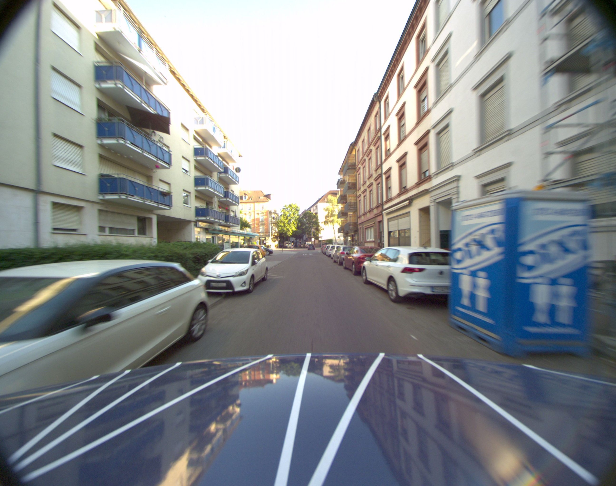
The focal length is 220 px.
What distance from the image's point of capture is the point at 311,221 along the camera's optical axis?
71463mm

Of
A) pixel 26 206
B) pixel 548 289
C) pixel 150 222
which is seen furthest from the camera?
pixel 150 222

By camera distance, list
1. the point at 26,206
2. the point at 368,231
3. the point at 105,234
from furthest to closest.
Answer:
the point at 368,231
the point at 105,234
the point at 26,206

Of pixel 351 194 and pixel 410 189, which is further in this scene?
pixel 351 194

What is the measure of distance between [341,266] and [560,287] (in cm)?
1272

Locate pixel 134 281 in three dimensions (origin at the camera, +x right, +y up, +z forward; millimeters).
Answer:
(-2191, -454, 2706)

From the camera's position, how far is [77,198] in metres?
9.69

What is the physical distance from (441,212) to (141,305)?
12.4 metres

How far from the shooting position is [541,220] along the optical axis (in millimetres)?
2770

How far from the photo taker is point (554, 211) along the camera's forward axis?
2.79 meters

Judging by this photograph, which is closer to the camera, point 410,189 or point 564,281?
point 564,281

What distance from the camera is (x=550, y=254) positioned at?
9.10 feet

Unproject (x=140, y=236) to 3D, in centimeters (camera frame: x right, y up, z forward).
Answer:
(-1085, 59, 1389)

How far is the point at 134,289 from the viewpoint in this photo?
107 inches

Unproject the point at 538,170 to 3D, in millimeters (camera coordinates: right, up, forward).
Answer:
(6396, 2095, 6026)

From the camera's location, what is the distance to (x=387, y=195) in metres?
18.1

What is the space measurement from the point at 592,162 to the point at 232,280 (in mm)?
9517

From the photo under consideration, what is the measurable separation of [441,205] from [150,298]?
1230cm

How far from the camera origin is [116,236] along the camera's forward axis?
12.3 meters

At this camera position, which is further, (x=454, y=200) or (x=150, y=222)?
(x=150, y=222)

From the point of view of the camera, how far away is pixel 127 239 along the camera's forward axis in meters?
12.4

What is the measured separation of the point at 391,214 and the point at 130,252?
52.8ft

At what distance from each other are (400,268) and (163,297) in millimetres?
4952
